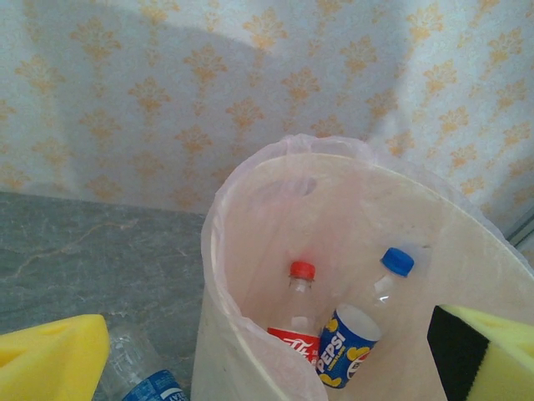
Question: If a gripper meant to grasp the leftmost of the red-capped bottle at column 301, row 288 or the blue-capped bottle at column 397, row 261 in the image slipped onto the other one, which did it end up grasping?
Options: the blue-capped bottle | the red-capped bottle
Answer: the blue-capped bottle

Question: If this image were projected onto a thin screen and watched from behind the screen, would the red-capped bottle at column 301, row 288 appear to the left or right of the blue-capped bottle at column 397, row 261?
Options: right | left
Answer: right

